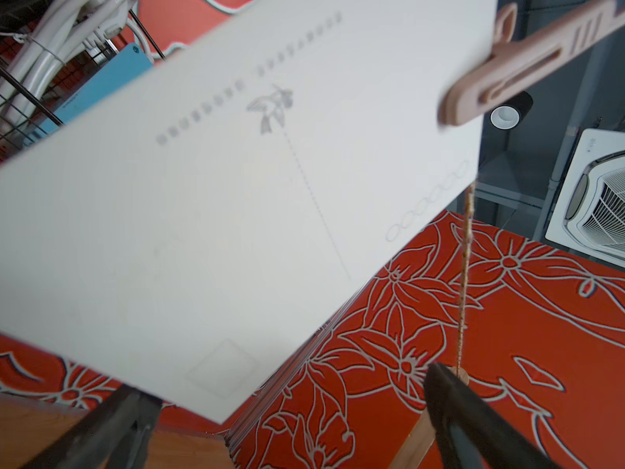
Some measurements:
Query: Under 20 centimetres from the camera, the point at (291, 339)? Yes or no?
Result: yes
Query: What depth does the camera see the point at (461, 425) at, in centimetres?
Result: around 8.1 centimetres
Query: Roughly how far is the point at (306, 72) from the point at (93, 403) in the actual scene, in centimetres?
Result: around 62.8 centimetres
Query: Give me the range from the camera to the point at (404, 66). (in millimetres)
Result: around 73 millimetres
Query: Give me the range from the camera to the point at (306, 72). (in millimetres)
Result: around 59 millimetres
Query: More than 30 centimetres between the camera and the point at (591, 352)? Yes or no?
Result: yes
